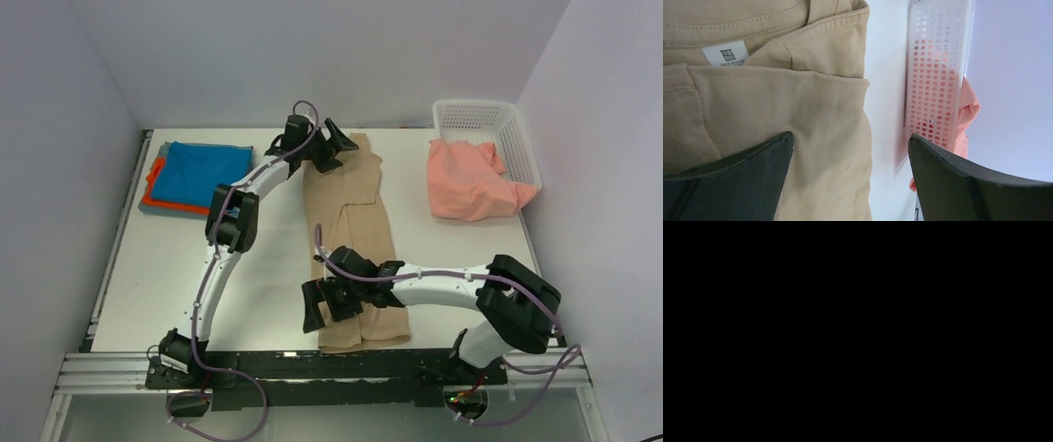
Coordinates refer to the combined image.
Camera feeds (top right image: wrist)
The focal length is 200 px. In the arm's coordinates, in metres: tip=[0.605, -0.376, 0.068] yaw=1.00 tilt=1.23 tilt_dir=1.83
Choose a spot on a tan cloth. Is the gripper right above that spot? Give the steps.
Tan cloth: at (778, 92)
Spot straight below the gripper: (818, 130)
Error right in the picture ~ -0.039 m
Error up in the picture ~ 0.032 m
Picture right, in the arm's axes = (cos(yaw), sin(yaw)) = (cos(1.00), sin(1.00)) = (0.540, 0.841)
Picture up, in the arm's axes = (-sin(yaw), cos(yaw)) = (-0.841, 0.540)
Move = error right * picture right + error up * picture up = -0.039 * (0.540, 0.841) + 0.032 * (-0.841, 0.540) = (-0.048, -0.016) m
Goal = tip + move = (0.605, -0.376) + (-0.048, -0.016) = (0.557, -0.392) m
Distance to move = sqrt((-0.048)**2 + (-0.016)**2) = 0.051 m
Lined up (within 0.02 m)? 0.051 >= 0.02, so no
